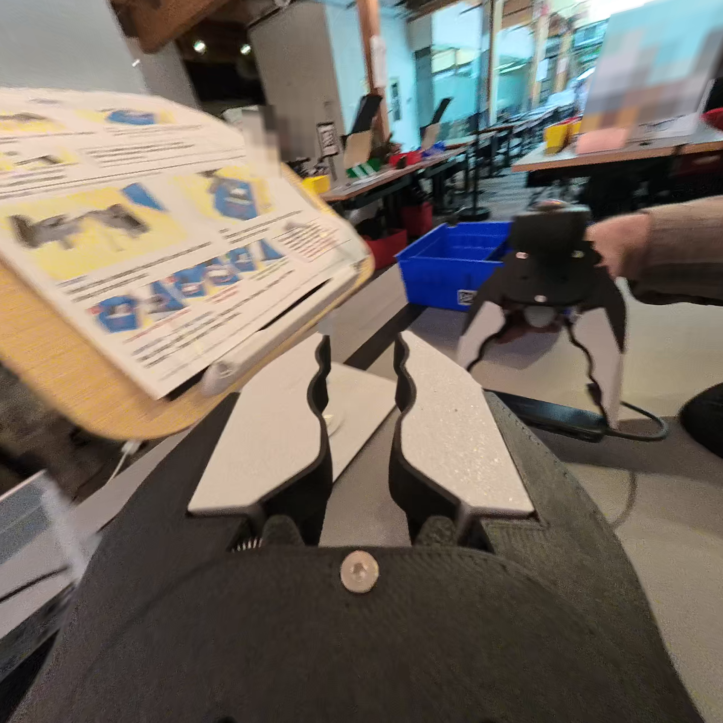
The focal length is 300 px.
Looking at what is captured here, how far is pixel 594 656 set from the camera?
4.1 cm

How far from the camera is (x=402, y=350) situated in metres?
0.114

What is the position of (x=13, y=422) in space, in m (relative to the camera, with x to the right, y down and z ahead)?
(-2.138, 0.374, 1.865)

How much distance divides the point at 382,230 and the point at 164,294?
287.5 centimetres

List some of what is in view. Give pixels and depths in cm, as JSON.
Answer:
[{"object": "blue bin", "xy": [450, 262], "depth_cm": 50.8}, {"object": "tilted instruction board", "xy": [156, 242], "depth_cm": 25.6}]

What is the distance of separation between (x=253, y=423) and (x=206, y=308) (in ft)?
0.663

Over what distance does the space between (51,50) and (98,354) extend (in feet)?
15.775

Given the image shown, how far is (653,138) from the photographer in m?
1.418

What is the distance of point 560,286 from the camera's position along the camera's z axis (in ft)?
0.837

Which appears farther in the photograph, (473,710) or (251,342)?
(251,342)

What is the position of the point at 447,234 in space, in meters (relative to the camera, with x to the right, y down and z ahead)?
(0.196, -0.290, 0.692)

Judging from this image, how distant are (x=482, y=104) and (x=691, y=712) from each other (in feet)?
22.258

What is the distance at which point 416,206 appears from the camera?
332.5cm

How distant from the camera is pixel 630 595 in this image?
0.050 metres

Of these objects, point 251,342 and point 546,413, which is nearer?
point 251,342

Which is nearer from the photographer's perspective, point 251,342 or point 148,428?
point 148,428

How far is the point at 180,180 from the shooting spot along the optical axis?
297mm

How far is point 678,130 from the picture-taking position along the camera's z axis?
1361mm
